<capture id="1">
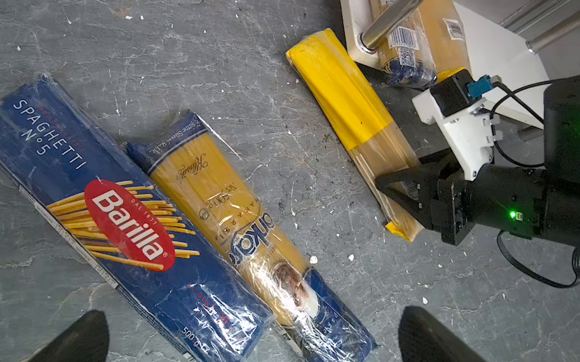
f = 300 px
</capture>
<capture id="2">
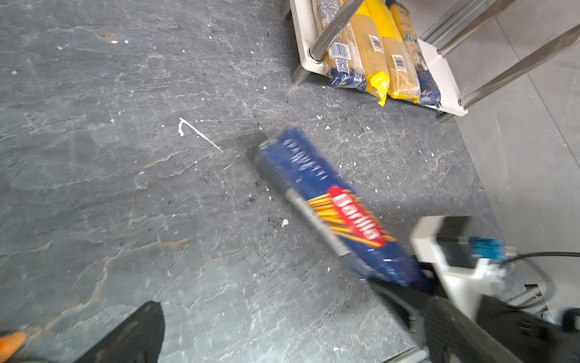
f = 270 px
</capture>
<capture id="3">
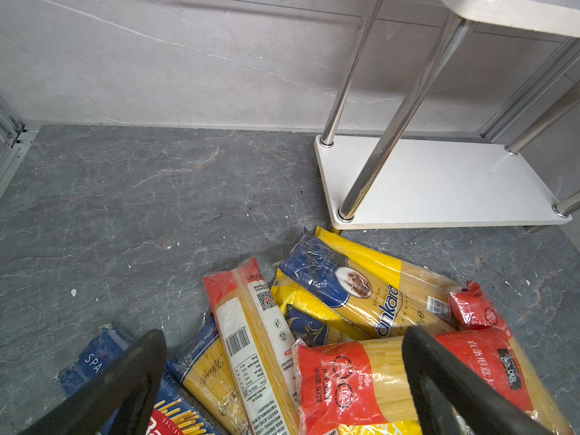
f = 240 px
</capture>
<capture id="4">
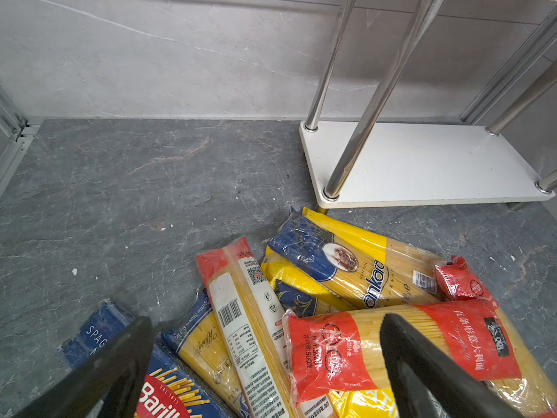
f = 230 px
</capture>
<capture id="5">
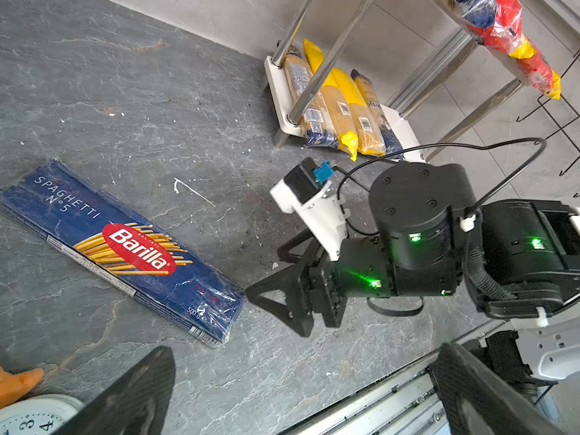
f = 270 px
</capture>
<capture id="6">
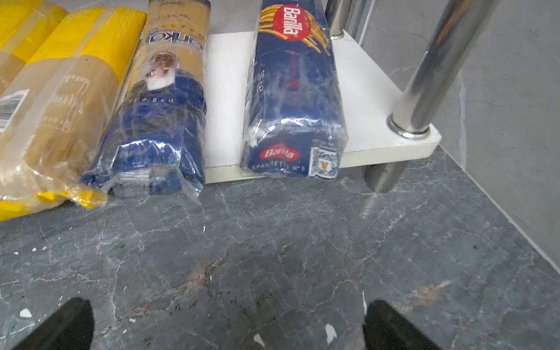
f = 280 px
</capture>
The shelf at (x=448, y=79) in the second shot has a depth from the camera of 68.5 cm.
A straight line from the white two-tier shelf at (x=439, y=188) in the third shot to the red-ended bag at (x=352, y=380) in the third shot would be 36.6 cm long.
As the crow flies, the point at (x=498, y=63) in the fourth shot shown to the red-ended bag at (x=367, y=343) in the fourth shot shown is 77.4 cm.
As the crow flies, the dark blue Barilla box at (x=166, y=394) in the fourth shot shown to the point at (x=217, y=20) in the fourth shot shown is 54.1 cm.
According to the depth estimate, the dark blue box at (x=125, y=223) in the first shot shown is 21.1 cm from the camera.
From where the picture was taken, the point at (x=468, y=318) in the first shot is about 42.4 cm away.
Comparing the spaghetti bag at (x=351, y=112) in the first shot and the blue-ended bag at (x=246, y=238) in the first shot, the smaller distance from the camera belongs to the blue-ended bag.
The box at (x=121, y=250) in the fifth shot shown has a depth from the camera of 30.1 cm.
